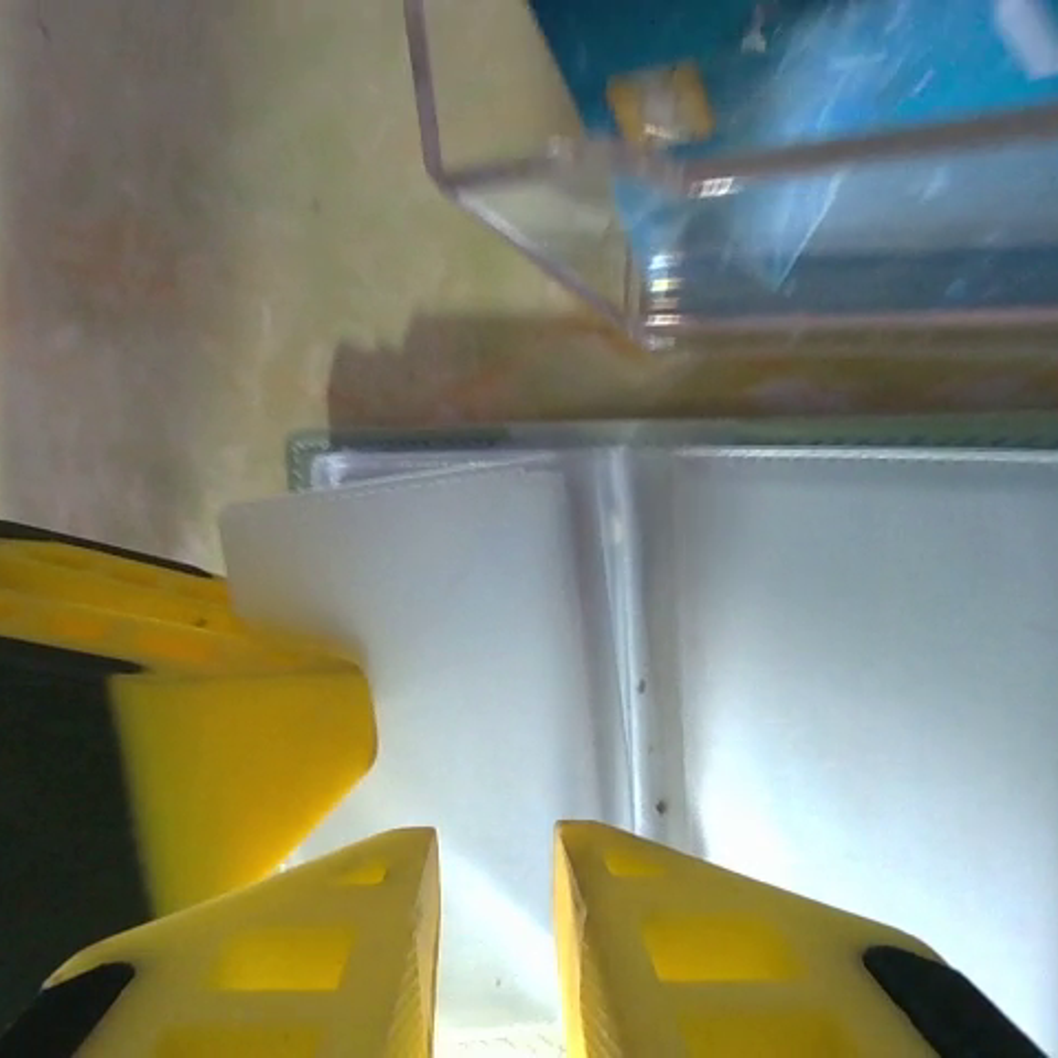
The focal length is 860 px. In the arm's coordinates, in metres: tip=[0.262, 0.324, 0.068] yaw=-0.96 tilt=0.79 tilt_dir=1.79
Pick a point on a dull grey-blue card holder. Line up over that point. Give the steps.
Dull grey-blue card holder: at (871, 662)
Spot straight below the gripper: (706, 740)
Error right in the picture: about 0.022 m
Error up in the picture: about 0.016 m
Picture right, in the arm's axes = (cos(yaw), sin(yaw)) = (cos(-0.96), sin(-0.96)) = (0.574, -0.819)
Picture up, in the arm's axes = (-sin(yaw), cos(yaw)) = (0.819, 0.574)
Move = error right * picture right + error up * picture up = 0.022 * (0.574, -0.819) + 0.016 * (0.819, 0.574) = (0.026, -0.009) m
New position = tip + move = (0.262, 0.324) + (0.026, -0.009) = (0.288, 0.315) m
Distance to move = sqrt(0.026^2 + (-0.009)^2) = 0.028 m
Lined up already (within 0.02 m)? 0.028 >= 0.02, so no
